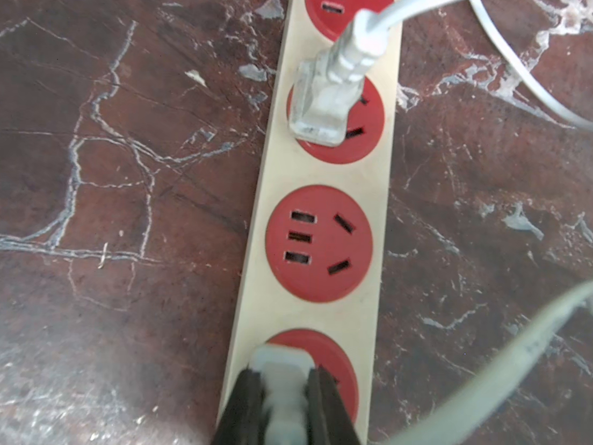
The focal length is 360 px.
<question>What depth does the camera see point (x=333, y=311) at?
A. 124 millimeters B. 68 millimeters</question>
<answer>A.</answer>
<question>Quick one: point (x=354, y=206) nearer the lens than point (x=588, y=150)?
A. No B. Yes</question>
<answer>B.</answer>
<question>What's the z-distance of point (x=129, y=45) from the camera?
A. 21 millimeters B. 76 millimeters C. 147 millimeters D. 40 millimeters</question>
<answer>C.</answer>
<question>Which is closer: point (x=590, y=275), point (x=46, y=138)?
A. point (x=590, y=275) B. point (x=46, y=138)</question>
<answer>B.</answer>
<question>Say the depth of point (x=326, y=317).
A. 203 millimeters B. 333 millimeters C. 123 millimeters</question>
<answer>C.</answer>
